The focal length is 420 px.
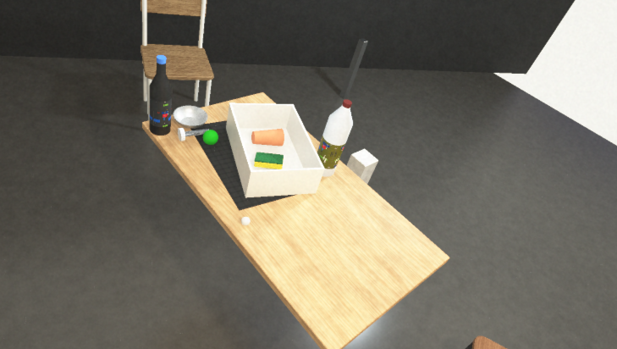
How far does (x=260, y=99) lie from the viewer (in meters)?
1.86

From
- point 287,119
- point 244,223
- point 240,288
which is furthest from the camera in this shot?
point 240,288

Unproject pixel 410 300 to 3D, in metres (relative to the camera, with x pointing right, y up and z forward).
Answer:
(0.581, -0.713, 2.405)

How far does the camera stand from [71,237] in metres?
2.15

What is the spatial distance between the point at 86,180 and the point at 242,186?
1.48 m

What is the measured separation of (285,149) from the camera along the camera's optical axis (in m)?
1.64

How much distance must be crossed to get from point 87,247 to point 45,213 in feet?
1.11

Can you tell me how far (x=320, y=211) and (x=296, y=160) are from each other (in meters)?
0.26

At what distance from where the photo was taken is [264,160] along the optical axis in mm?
1497

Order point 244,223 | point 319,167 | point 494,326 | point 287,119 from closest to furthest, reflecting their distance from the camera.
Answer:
point 244,223 → point 319,167 → point 287,119 → point 494,326

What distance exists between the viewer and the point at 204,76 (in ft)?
8.95

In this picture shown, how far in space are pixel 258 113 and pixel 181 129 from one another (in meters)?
0.31

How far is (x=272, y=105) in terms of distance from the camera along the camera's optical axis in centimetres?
163.6

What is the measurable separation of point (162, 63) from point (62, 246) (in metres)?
1.30

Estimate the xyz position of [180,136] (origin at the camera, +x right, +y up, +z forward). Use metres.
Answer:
(-0.467, 0.138, 1.508)

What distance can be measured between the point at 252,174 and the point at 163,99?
423 mm

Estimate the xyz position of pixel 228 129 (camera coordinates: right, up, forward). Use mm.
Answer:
(-307, 175, 1599)

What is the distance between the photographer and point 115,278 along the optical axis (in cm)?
204.8

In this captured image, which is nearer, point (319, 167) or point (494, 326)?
point (319, 167)

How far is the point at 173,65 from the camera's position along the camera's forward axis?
273.0cm

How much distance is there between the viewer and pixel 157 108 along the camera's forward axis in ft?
4.74

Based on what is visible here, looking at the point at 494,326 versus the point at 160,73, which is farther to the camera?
the point at 494,326
